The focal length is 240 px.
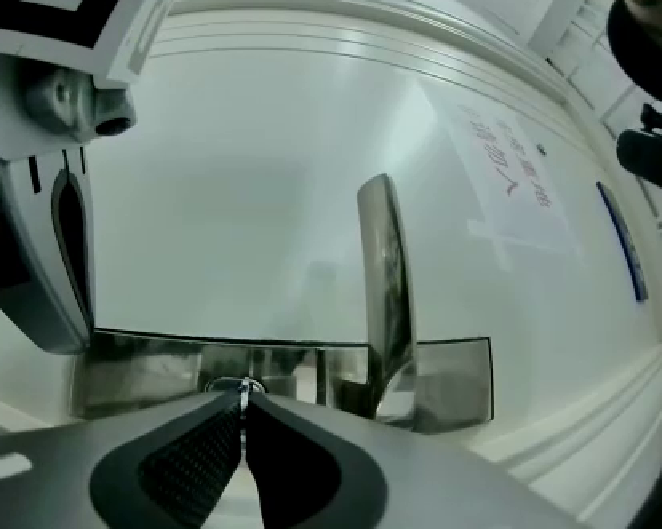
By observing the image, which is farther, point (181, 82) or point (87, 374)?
point (181, 82)

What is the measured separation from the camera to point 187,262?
160 millimetres

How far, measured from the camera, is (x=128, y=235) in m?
0.153

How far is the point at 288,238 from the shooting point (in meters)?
0.190

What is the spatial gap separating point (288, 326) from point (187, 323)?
7.3cm

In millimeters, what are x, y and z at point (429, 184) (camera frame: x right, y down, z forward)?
(106, -83, 255)

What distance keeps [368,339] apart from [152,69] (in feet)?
1.488

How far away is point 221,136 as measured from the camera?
215 millimetres

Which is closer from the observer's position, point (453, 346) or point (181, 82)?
point (453, 346)

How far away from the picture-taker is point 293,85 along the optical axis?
276mm

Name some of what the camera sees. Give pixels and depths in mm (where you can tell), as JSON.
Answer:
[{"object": "paper notice", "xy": [514, 182]}, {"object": "metal lock plate", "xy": [451, 381], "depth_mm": 179}, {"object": "small key", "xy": [247, 387]}]

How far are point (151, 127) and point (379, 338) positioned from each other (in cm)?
30.3

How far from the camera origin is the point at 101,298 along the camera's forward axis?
12.9cm

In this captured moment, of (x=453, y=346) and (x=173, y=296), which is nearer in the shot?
(x=173, y=296)

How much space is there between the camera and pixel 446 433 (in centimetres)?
16.3

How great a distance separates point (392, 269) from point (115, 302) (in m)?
0.192

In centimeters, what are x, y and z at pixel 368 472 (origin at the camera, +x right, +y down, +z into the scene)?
(1.5, 5.9, 5.8)

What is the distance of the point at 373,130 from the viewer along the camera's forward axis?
0.269 meters
